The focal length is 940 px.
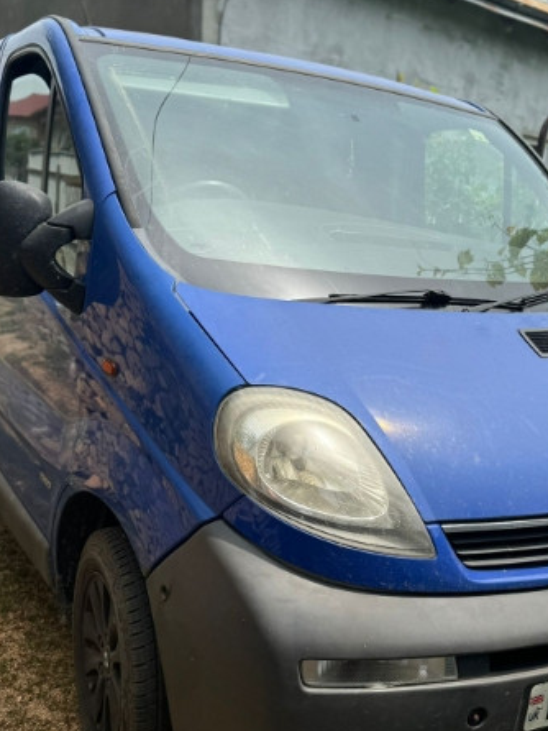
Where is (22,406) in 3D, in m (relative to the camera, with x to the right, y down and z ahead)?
(-0.82, 0.14, 3.17)

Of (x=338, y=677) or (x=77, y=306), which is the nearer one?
(x=338, y=677)

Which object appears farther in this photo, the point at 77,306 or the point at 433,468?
the point at 77,306

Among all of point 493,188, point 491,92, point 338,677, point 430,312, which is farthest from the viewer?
point 491,92

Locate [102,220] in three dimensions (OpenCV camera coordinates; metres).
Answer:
(-0.45, -0.38, 2.56)

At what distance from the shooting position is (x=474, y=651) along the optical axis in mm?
1888

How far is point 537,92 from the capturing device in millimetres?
10725

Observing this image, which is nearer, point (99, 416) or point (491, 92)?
point (99, 416)

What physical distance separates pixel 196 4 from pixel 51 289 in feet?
19.8

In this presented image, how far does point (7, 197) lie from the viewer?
8.51 feet

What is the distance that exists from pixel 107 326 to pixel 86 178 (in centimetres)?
47

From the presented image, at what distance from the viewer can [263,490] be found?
6.51 feet

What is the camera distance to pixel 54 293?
2684mm

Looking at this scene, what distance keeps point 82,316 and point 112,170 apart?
403mm

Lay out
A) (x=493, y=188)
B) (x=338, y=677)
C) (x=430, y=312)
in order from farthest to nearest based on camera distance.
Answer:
(x=493, y=188)
(x=430, y=312)
(x=338, y=677)

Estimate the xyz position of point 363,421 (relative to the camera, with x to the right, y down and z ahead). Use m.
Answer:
(0.20, 0.12, 2.07)

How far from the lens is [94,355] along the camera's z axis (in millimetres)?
2575

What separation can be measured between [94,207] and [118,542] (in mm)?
894

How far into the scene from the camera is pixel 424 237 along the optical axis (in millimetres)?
2957

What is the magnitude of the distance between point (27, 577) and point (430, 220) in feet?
6.99

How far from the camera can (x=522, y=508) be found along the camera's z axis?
2027 mm

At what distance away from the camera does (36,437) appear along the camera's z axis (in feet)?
9.80

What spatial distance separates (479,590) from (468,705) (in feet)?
0.78
